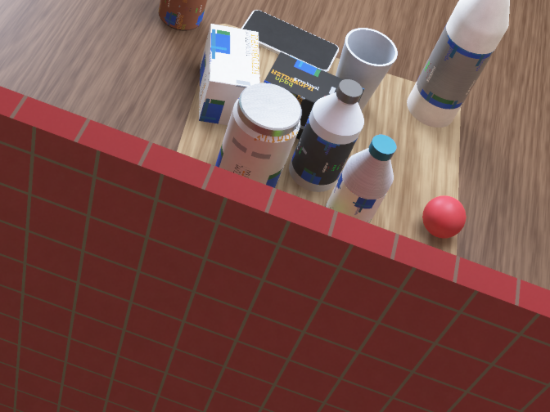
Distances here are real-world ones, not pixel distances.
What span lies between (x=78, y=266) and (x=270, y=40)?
811 mm

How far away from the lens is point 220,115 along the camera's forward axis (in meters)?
1.21

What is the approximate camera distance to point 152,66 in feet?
4.14

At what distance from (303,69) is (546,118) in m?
0.44

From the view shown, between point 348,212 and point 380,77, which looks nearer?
point 348,212

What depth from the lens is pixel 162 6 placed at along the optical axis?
4.280 ft

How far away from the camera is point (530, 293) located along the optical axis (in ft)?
1.73

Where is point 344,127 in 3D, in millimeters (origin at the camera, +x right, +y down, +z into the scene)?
(85, -98, 1105)

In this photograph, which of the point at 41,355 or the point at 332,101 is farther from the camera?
the point at 332,101

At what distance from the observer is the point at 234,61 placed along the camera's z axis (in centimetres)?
119.3

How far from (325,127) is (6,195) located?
1.963ft

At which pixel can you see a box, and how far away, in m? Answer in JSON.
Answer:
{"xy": [227, 71], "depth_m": 1.178}

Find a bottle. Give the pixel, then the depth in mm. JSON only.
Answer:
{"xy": [364, 181], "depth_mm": 1057}

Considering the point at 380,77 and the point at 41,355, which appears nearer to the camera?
the point at 41,355

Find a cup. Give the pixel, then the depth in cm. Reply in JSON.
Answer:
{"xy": [369, 51], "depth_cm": 128.2}

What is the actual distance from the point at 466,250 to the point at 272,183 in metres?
0.28

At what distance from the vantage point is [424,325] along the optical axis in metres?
0.55

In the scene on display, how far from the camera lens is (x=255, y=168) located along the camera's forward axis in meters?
1.10

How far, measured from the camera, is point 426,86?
50.89 inches

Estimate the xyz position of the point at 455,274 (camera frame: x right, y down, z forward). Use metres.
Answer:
(0.105, 0.040, 0.520)
